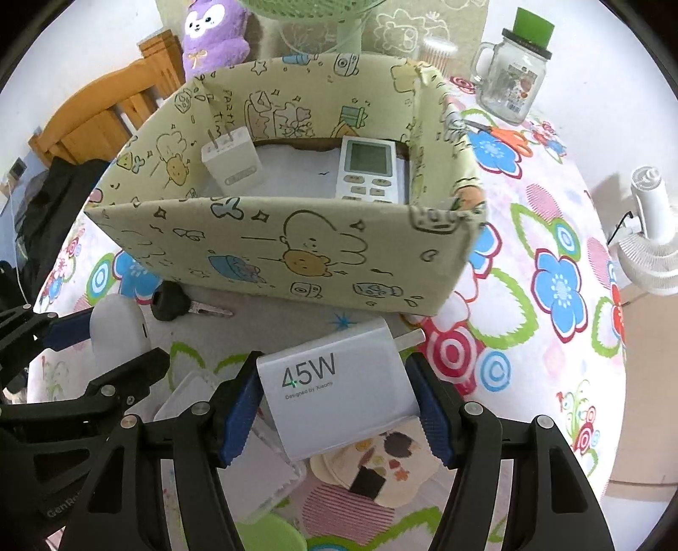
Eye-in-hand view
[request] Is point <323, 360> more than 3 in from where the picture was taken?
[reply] Yep
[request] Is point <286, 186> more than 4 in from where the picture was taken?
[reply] Yep
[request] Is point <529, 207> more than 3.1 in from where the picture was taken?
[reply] Yep
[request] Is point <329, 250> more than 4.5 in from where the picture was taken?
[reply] Nope
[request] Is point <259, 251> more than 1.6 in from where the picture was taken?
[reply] Yep
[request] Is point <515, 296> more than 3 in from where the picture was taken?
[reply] Yep
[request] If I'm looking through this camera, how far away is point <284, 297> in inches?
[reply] Approx. 6.1 in
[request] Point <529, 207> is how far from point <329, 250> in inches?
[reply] Approx. 9.0 in
